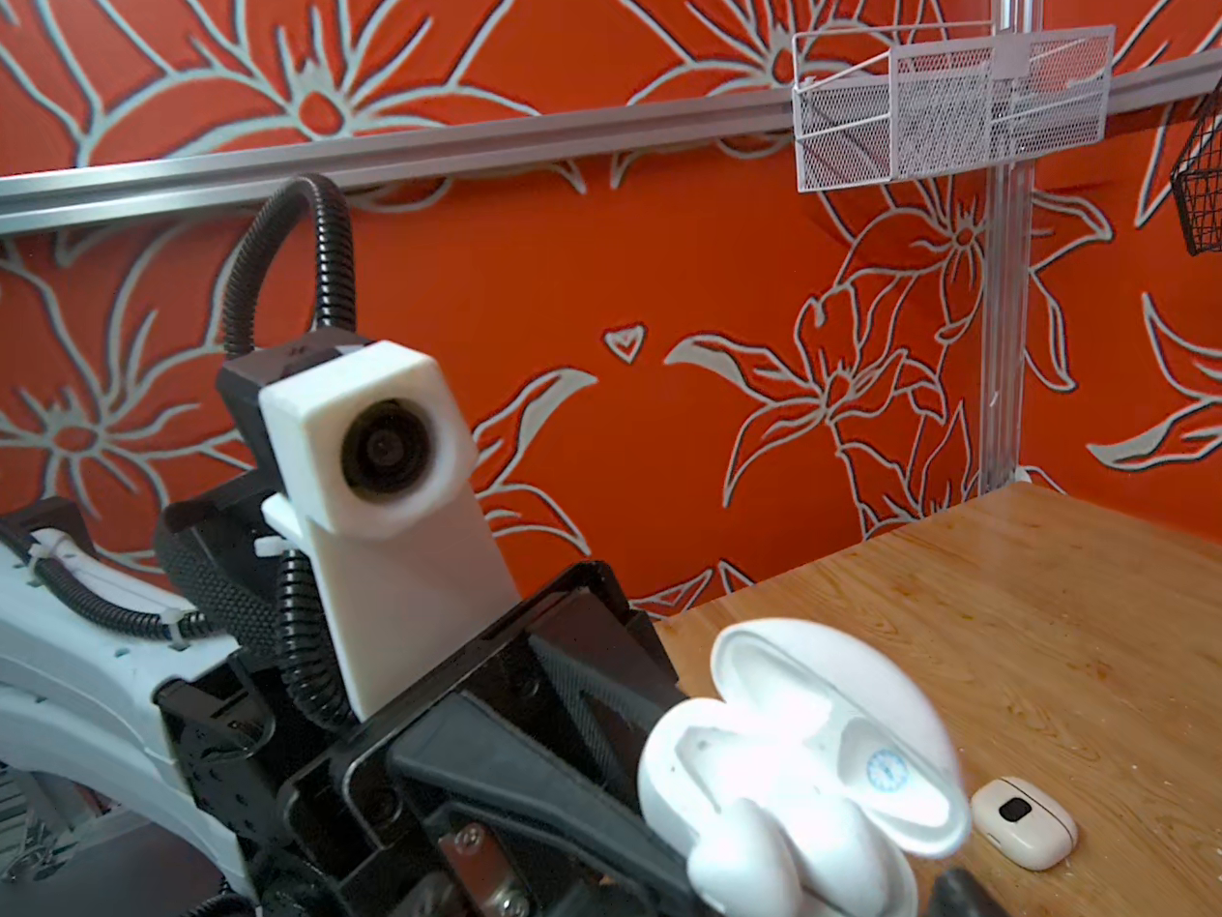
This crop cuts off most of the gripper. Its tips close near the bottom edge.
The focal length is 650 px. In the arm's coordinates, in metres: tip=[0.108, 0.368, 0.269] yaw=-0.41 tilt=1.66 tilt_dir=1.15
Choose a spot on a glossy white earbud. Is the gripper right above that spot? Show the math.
Glossy white earbud: at (740, 868)
Where the gripper would land: (688, 903)
Error right in the picture ≈ 0.009 m
Error up in the picture ≈ 0.000 m
Picture right, in the arm's axes = (cos(yaw), sin(yaw)) = (cos(-0.41), sin(-0.41)) = (0.917, -0.399)
Picture up, in the arm's axes = (-sin(yaw), cos(yaw)) = (0.399, 0.917)
Move = error right × picture right + error up × picture up = 0.009 × (0.917, -0.399) + 0.000 × (0.399, 0.917) = (0.008, -0.004) m
New position = tip + move = (0.108, 0.368) + (0.008, -0.004) = (0.116, 0.364) m
Length of the move = √(0.008² + (-0.004)²) = 0.009 m
Lined up (within 0.02 m)? 0.009 < 0.02, so yes
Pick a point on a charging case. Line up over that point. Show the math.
Charging case: at (824, 718)
Where the gripper would land: (688, 903)
Error right in the picture ≈ 0.025 m
Error up in the picture ≈ 0.021 m
Picture right, in the arm's axes = (cos(yaw), sin(yaw)) = (cos(-0.41), sin(-0.41)) = (0.917, -0.399)
Picture up, in the arm's axes = (-sin(yaw), cos(yaw)) = (0.399, 0.917)
Move = error right × picture right + error up × picture up = 0.025 × (0.917, -0.399) + 0.021 × (0.399, 0.917) = (0.031, 0.009) m
New position = tip + move = (0.108, 0.368) + (0.031, 0.009) = (0.139, 0.377) m
Length of the move = √(0.031² + 0.009²) = 0.032 m
Lined up already (within 0.02 m)? 0.032 ≥ 0.02, so no
